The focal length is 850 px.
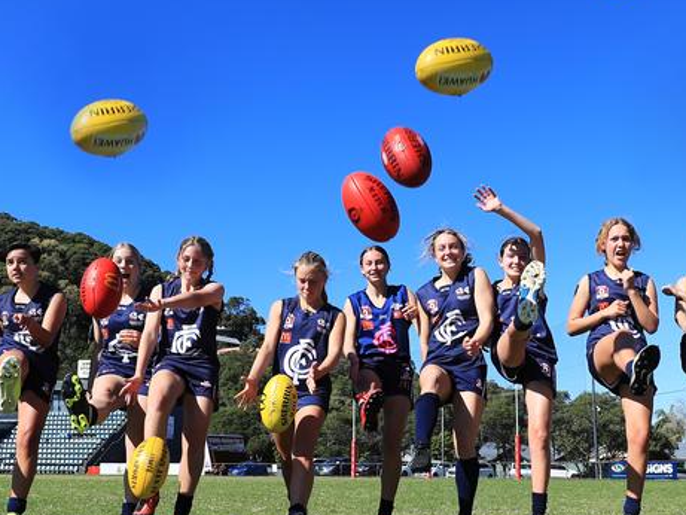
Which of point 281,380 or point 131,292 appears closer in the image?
point 281,380

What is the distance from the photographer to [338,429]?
73.9 m

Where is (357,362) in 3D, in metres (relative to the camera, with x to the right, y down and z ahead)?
(0.12, 0.83, 6.83)

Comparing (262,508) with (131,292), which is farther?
(262,508)

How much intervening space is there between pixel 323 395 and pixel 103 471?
38.3 m

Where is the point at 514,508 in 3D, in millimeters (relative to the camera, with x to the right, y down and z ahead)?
(1996, 2930, 10193)

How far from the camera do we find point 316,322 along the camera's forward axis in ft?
22.6

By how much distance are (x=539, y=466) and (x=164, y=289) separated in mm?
3196

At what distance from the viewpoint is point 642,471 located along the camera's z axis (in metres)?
6.65

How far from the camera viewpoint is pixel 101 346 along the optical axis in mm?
7923

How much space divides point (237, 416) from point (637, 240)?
214 ft

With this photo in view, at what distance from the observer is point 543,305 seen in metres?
6.82

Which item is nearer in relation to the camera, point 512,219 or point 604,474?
point 512,219

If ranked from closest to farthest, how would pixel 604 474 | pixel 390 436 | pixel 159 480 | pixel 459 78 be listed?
pixel 159 480 → pixel 390 436 → pixel 459 78 → pixel 604 474

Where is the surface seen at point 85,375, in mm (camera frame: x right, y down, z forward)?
(-2518, 1157, 8306)

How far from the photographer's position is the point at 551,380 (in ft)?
22.1

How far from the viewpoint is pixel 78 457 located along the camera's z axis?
47889mm

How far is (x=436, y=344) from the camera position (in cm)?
681

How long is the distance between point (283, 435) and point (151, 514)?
50.0 inches

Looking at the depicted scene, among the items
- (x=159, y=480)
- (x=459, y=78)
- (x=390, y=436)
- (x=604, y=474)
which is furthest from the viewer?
(x=604, y=474)

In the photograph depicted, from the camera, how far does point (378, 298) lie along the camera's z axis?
280 inches

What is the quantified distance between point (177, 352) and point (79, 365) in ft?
8.71

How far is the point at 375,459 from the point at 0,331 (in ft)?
223
